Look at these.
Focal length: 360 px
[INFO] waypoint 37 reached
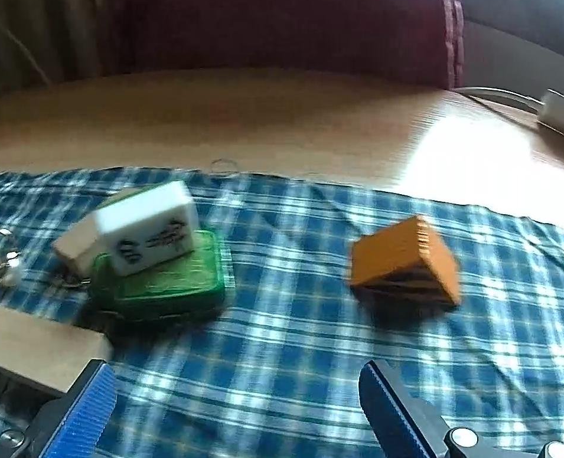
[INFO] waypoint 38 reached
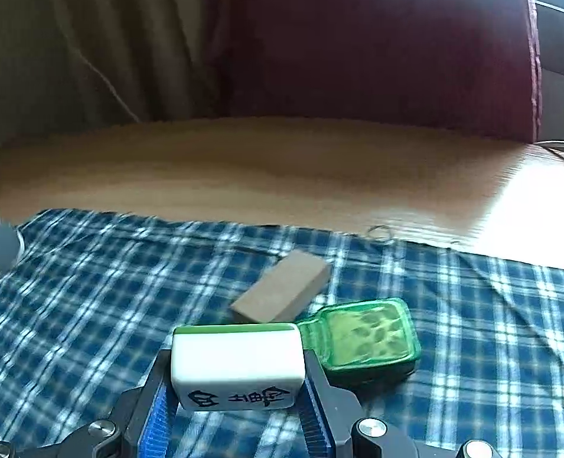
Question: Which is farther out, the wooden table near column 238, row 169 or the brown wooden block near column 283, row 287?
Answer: The wooden table, I'd say.

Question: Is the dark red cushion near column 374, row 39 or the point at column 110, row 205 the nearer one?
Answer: That would be the point at column 110, row 205.

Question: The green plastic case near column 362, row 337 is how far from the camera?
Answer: Its depth is about 16.6 centimetres.

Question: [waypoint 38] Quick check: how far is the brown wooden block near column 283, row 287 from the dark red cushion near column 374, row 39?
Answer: They're about 33.8 centimetres apart.

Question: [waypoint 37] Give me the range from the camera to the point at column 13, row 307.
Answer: The depth is 16.2 centimetres.

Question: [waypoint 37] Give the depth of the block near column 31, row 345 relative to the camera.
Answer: It's roughly 12.6 centimetres from the lens.

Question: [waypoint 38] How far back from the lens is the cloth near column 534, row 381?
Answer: Maybe 14.7 centimetres.

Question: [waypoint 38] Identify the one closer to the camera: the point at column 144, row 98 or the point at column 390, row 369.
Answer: It's the point at column 390, row 369.

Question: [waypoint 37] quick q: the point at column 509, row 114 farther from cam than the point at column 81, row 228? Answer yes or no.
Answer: Yes

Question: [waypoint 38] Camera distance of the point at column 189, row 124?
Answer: That's 45.8 centimetres.

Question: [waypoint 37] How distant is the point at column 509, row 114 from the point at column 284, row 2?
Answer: About 28.7 centimetres apart.

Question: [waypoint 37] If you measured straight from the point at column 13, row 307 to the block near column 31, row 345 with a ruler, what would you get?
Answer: Looks like 5.5 centimetres.

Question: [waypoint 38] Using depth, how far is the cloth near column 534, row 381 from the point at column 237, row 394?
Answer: Around 16.3 centimetres, point to point.

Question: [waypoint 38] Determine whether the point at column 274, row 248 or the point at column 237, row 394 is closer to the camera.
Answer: The point at column 237, row 394 sits closer.

